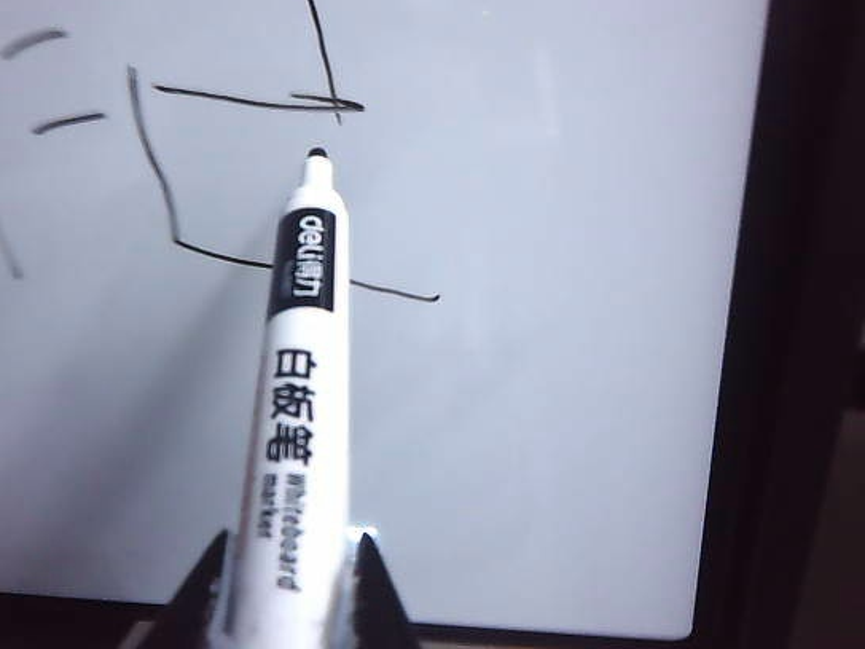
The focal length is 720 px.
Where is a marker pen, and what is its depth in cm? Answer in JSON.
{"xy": [289, 544], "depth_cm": 9.0}
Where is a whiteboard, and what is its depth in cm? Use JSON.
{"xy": [548, 47], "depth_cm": 21.5}
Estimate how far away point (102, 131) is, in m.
0.257
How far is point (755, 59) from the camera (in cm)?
20.8
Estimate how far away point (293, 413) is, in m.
0.105
